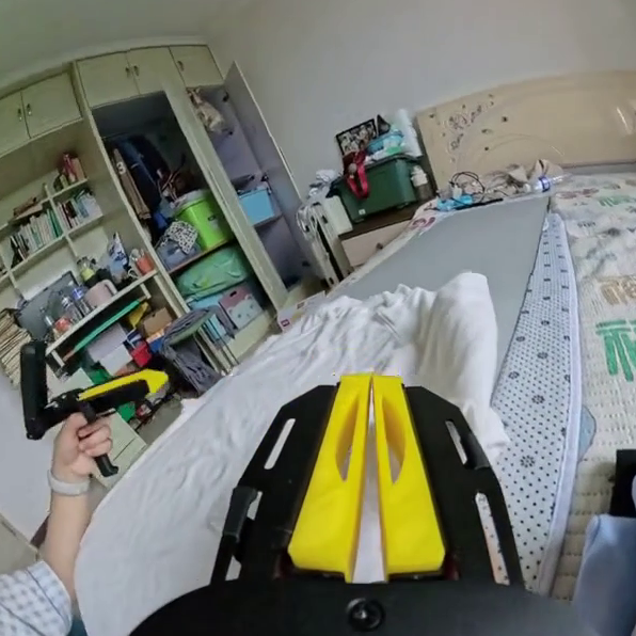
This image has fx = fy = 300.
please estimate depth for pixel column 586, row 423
162 mm
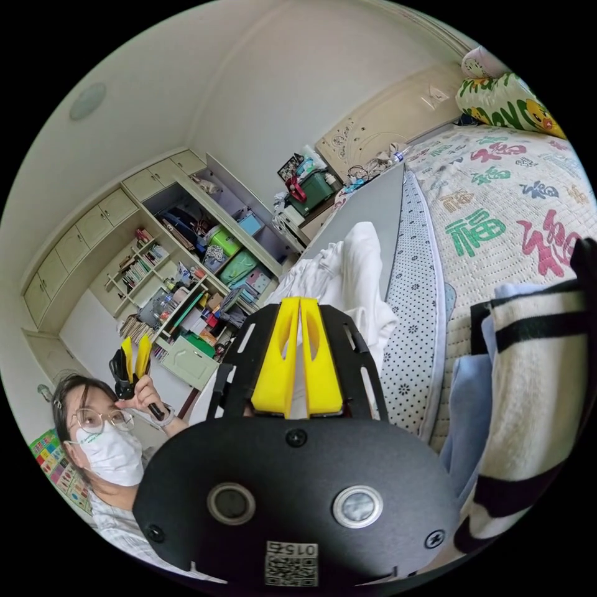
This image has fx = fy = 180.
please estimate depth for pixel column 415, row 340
156 mm
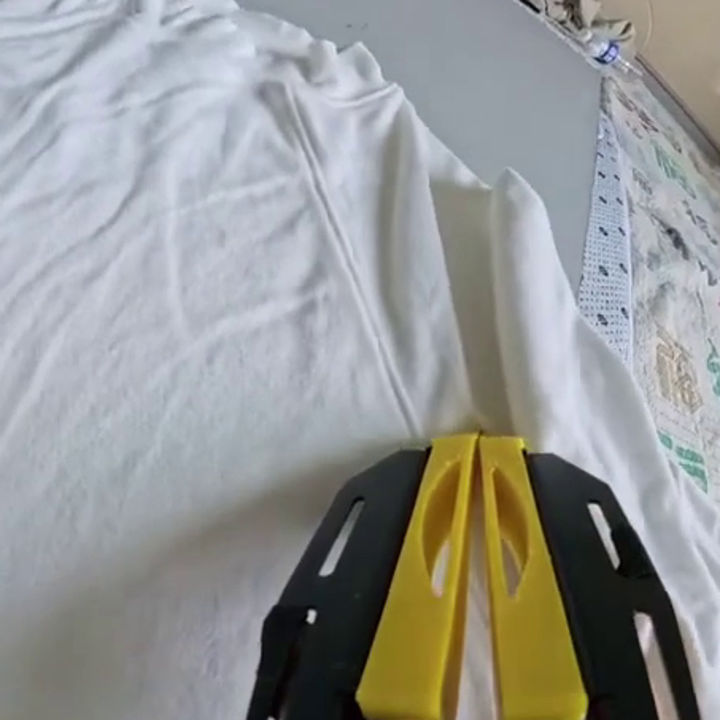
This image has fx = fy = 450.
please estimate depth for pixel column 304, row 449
155 mm
